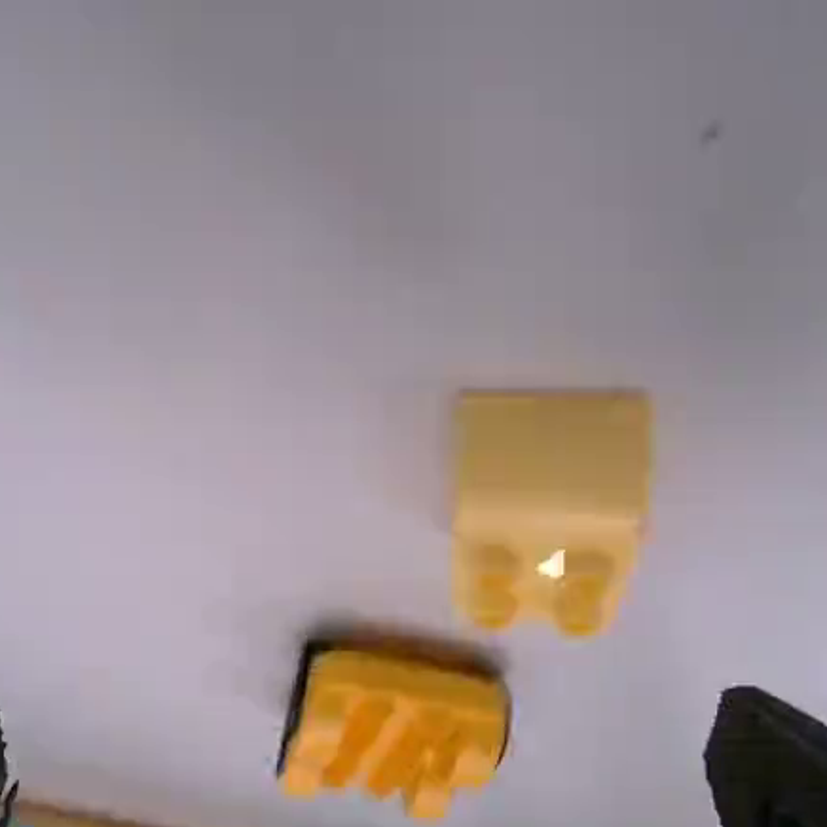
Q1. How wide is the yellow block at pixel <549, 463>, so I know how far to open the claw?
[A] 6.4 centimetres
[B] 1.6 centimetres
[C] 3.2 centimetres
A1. C

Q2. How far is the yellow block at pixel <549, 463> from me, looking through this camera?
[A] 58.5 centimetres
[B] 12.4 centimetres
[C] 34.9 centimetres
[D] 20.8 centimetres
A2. B

